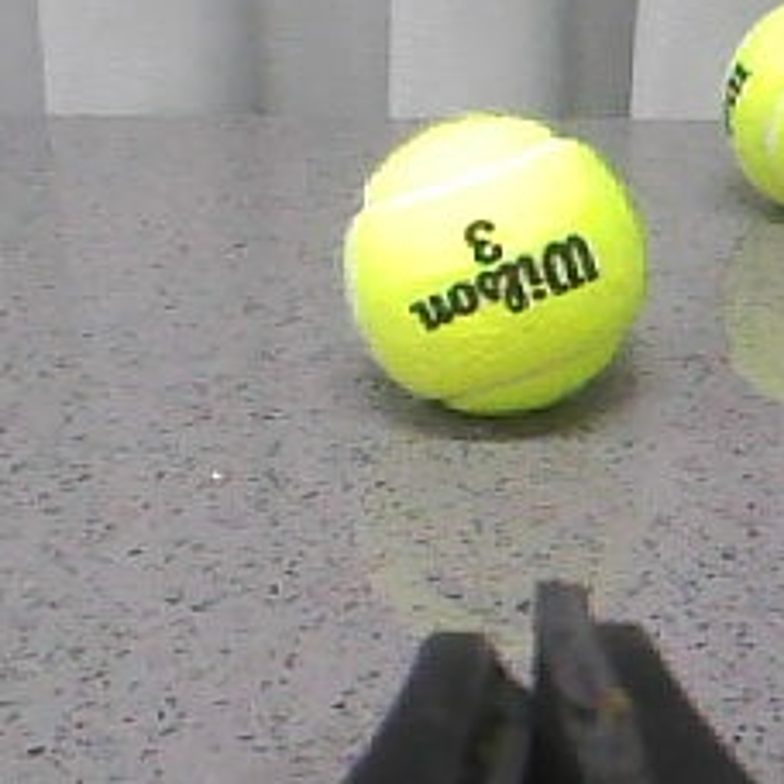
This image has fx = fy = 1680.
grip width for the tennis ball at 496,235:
0.067 metres
